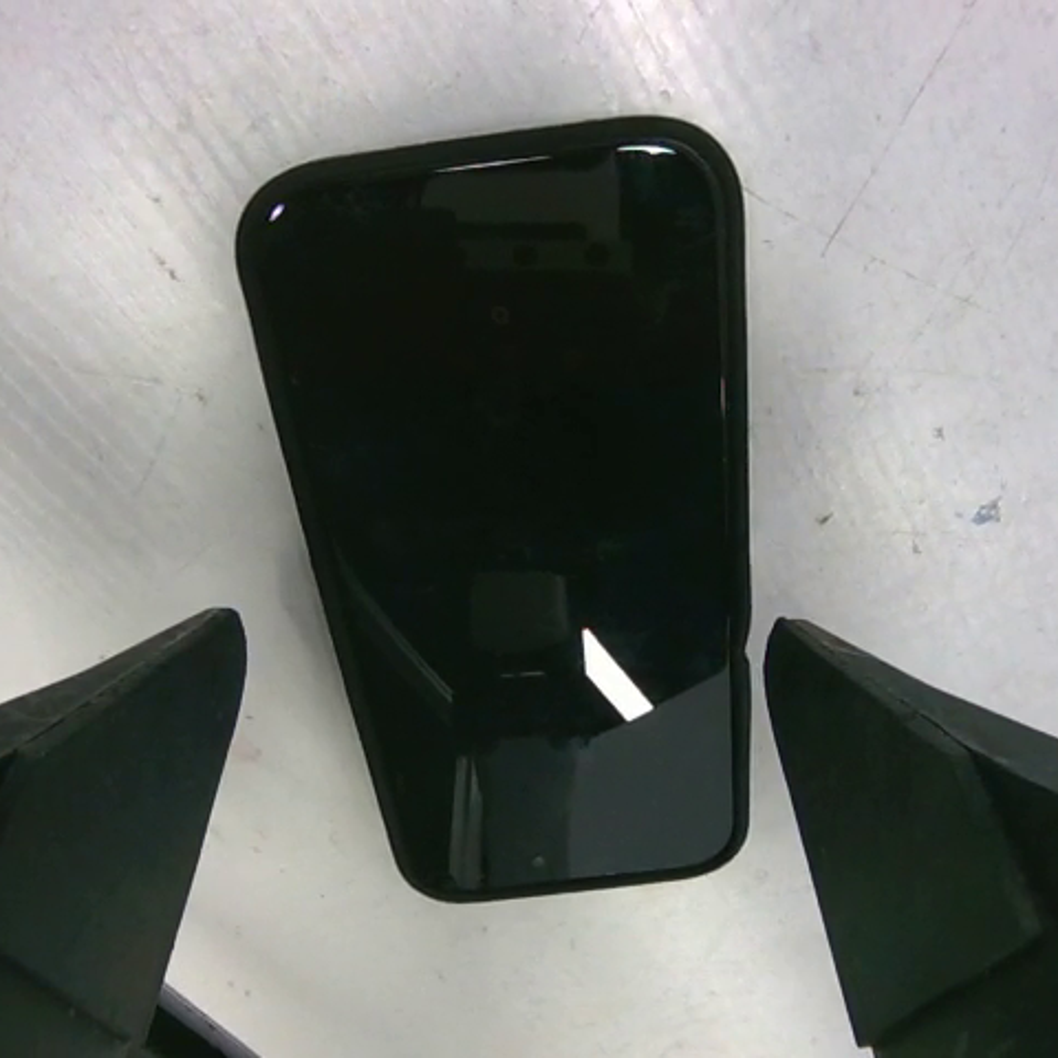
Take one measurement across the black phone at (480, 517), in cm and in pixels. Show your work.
Physical size ≈ 7.7 cm
Edge pixels: (306, 538), (746, 486)
Size in the image = √((746 − 306)² + (538 − 486)²) = 443 px
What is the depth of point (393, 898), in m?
0.206
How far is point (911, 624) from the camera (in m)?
0.171
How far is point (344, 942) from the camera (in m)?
0.212
